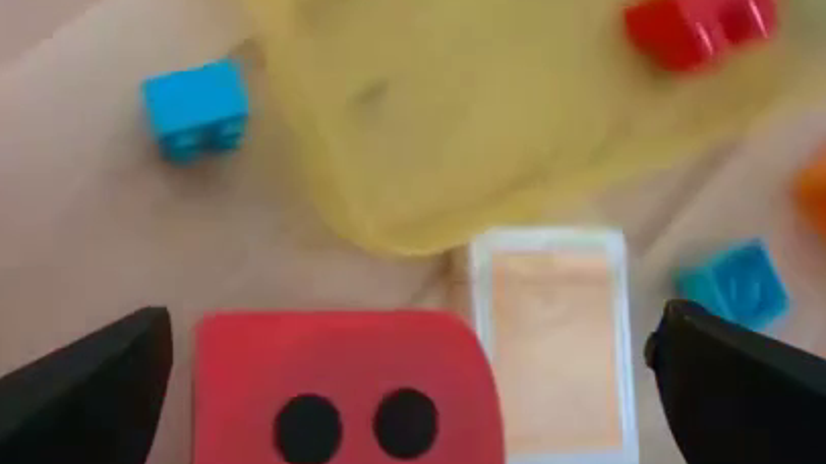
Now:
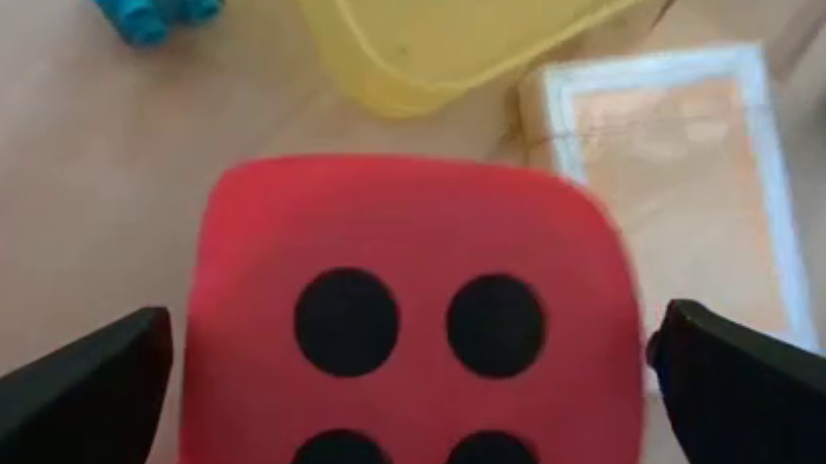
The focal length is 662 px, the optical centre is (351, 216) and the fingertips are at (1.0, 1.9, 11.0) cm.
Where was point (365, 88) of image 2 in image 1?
[342, 223]
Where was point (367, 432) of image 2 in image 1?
out of view
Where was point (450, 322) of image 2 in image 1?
[376, 423]
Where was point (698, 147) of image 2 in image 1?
[573, 302]
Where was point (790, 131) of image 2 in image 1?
[639, 296]
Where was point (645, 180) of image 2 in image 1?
[534, 321]
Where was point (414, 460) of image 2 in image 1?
out of view
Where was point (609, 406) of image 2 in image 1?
out of view
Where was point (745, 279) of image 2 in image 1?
[595, 403]
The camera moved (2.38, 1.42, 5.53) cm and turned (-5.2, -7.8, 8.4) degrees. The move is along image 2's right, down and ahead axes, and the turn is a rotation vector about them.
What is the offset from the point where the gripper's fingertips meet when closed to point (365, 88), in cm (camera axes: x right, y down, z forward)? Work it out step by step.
Match in image 1: (342, 223)
Lens distortion: small
With the camera's turn undone = (342, 223) rotated by (5.2, 7.8, -8.4) degrees = (429, 157)
Shift in y = 157 − 88 = 69 px
Pixels from centre = 157 − 216 = -59 px
Depth = (focal length × move down − pixels from centre × move ahead) ÷ shift = (662 × 1.42 − (-59) × 5.53) ÷ 69 = (940.04 − (-326.27)) ÷ 69 = 1266.31 ÷ 69 = 18.4 cm
Right of the camera = (x − centre x) × depth ÷ focal length = (365 − 351) × 18.4 ÷ 662 = 0.4 cm
Down from the camera = (y − centre y) × depth ÷ focal length = (88 − 216) × 18.4 ÷ 662 = -3.6 cm
From the fingertips = (right, down, depth) − fingertips = (0.4, -3.6, 18.4) − (1.0, 1.9, 11.0) = (-0.6, -5.5, 7.4) cm
Is that point where the fingertips would close? no
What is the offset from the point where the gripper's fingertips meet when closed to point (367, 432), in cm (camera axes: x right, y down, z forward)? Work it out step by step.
Match in image 1: out of view, so can't triangulate
Depth ≈ 9.3 cm
Right of the camera = (x − centre x) × depth ÷ focal length = (367 − 351) × 9.3 ÷ 662 = 0.2 cm
Down from the camera = (y − centre y) × depth ÷ focal length = (432 − 216) × 9.3 ÷ 662 = 3.0 cm
From the fingertips = (right, down, depth) − fingertips = (0.2, 3.0, 9.3) − (1.0, 1.9, 11.0) = (-0.8, 1.1, -1.7) cm
Is that point where the fingertips would close? yes
